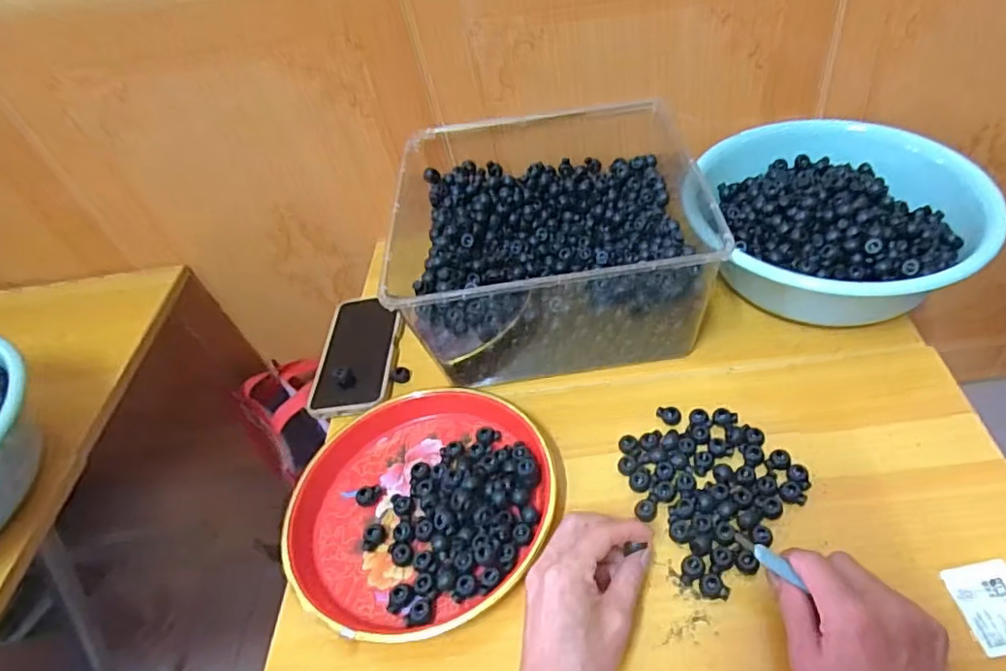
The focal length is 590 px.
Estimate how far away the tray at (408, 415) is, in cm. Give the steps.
Endpoints: (286, 516), (557, 516)
True size ≈ 23.2 cm
Size in pixels = 557 - 286 = 271 px
Depth = focal length * true size / size in pixels = 590 * 23.2 / 271 = 50.5 cm
